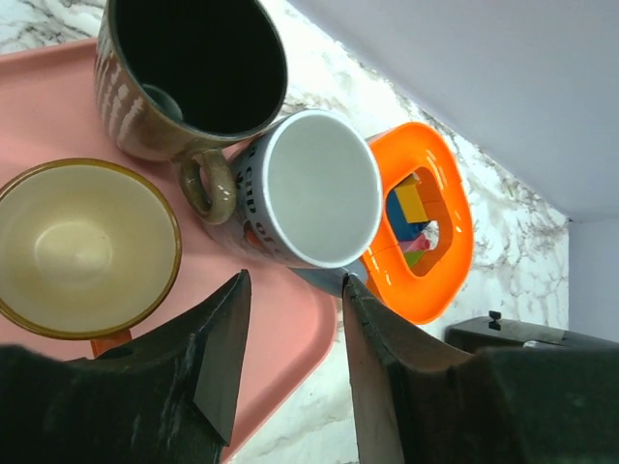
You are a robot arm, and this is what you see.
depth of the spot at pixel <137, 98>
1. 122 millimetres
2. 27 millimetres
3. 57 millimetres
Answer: 1
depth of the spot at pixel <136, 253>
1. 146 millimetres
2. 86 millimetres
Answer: 1
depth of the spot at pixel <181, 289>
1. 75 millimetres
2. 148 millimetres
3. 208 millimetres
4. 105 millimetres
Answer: 3
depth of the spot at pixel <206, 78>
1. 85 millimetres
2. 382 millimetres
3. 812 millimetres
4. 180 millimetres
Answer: 4
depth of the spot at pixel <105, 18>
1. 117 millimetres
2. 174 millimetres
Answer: 1
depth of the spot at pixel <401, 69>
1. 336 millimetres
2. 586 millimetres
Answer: 1
